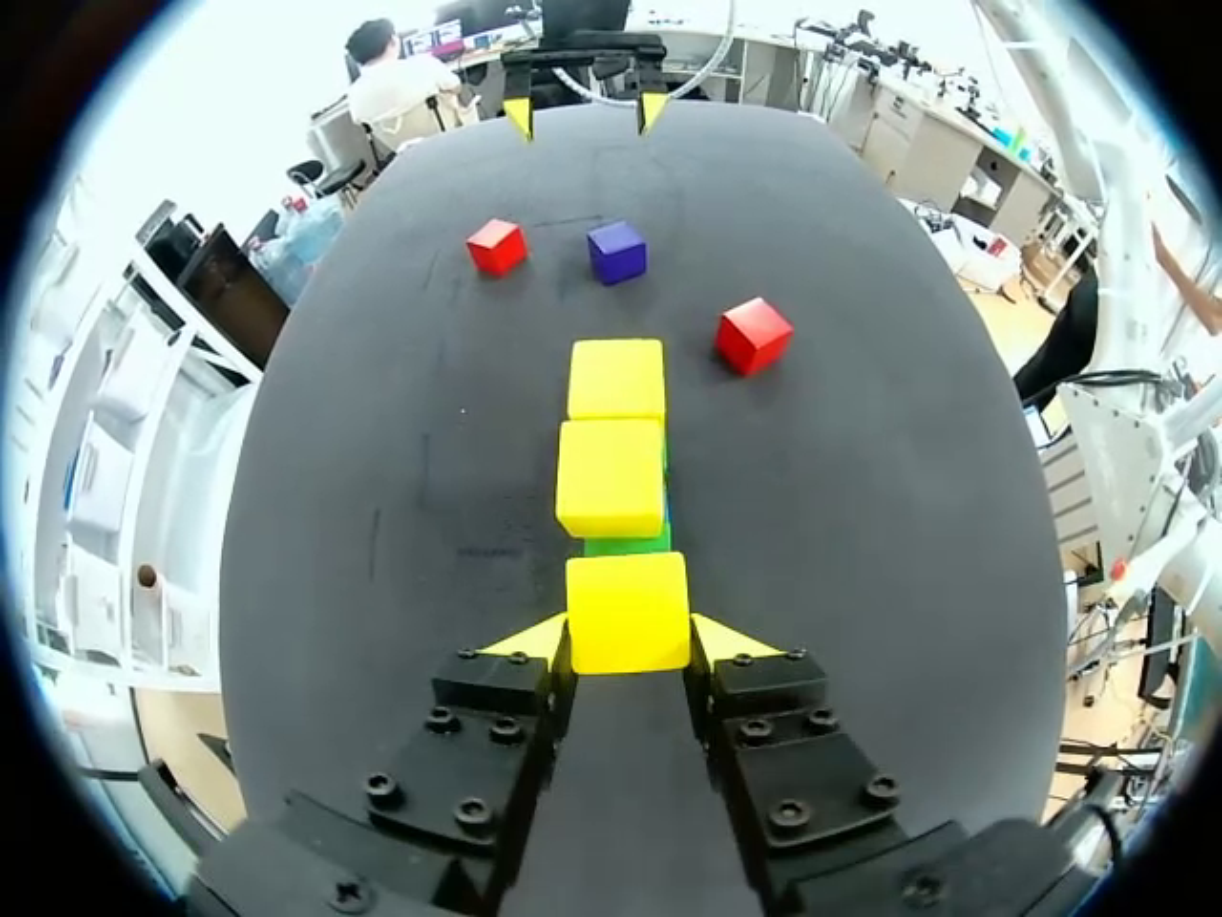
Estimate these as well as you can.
The purple cube at (617, 247) — depth? The camera is 0.238 meters from the purple cube at (617, 247).
Please tell me the depth of the small yellow cube at (617, 381) as seen from the camera. Somewhere near 0.130 meters.
How wide does the hand have to open to take the small yellow cube at (617, 381)? The small yellow cube at (617, 381): about 0.031 meters.
need distance the purple cube at (617, 247) to the small red cube at (753, 333) Looks like 0.108 meters.
